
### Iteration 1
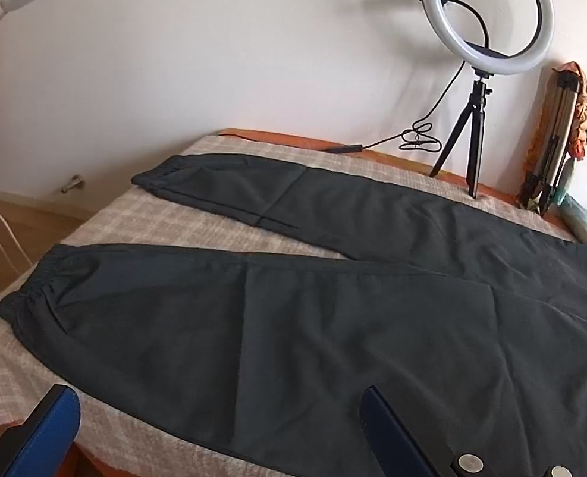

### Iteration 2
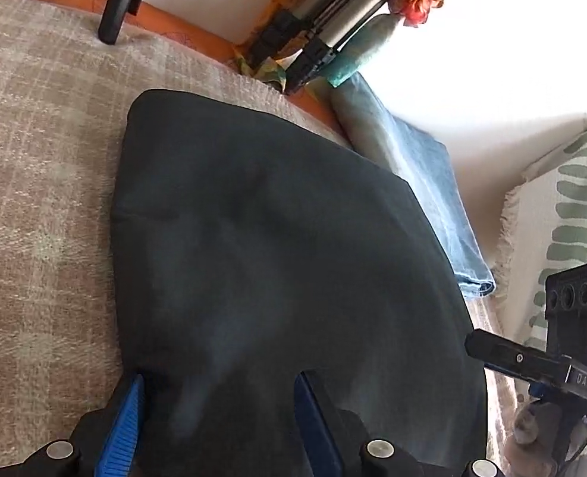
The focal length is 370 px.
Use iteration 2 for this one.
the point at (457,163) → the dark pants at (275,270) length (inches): 22.4
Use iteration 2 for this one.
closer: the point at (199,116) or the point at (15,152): point at (15,152)
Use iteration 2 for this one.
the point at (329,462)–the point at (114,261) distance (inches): 4.1
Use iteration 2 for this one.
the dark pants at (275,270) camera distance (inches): 6.4
